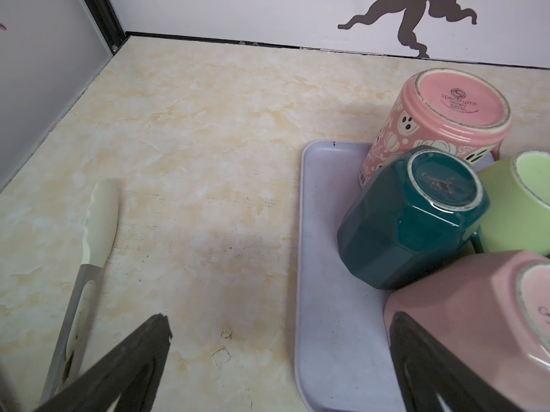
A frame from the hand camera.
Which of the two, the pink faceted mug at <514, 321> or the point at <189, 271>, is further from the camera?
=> the point at <189, 271>
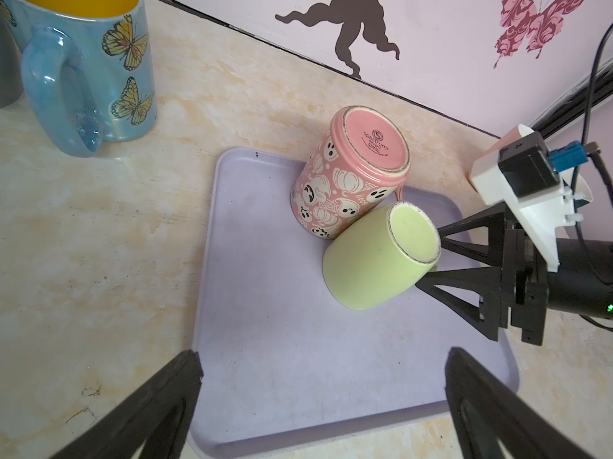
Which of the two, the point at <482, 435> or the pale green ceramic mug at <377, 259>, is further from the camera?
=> the pale green ceramic mug at <377, 259>
